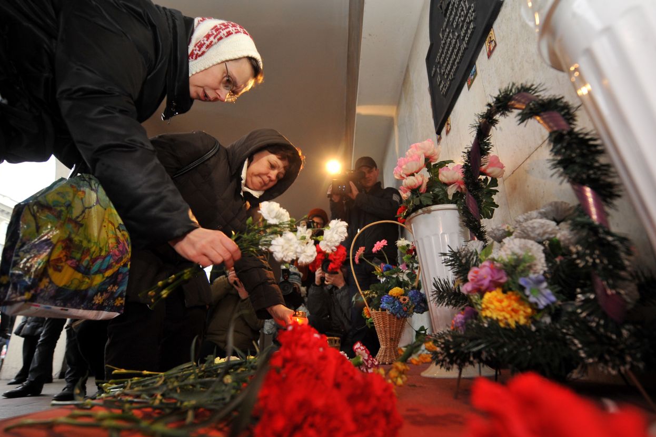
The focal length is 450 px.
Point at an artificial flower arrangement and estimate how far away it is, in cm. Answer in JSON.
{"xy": [545, 305], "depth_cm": 92.7}
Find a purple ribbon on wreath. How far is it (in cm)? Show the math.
Pixel: (579, 191)
Opposite edges: (508, 105), (623, 319)
Span in pixels = √((623 − 508)² + (319 − 105)²) = 243 px
True span ≈ 46.1 cm
Distance = focal length × true span ÷ span in pixels = 450 × 46.1 ÷ 243 = 85.4 cm
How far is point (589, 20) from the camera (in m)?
0.768
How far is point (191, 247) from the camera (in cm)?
126.4
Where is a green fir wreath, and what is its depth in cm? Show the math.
Pixel: (568, 269)
Opposite edges: (512, 85), (582, 365)
Span in pixels = √((582 − 512)² + (365 − 85)²) = 289 px
True span ≈ 56.0 cm
Distance = focal length × true span ÷ span in pixels = 450 × 56.0 ÷ 289 = 87.2 cm
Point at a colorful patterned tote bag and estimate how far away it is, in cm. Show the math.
Pixel: (66, 254)
Opposite edges: (47, 316), (88, 175)
Span in pixels = √((88 − 47)² + (316 − 175)²) = 147 px
True span ≈ 36.2 cm
Distance = focal length × true span ÷ span in pixels = 450 × 36.2 ÷ 147 = 110.8 cm
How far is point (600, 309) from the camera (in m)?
0.839
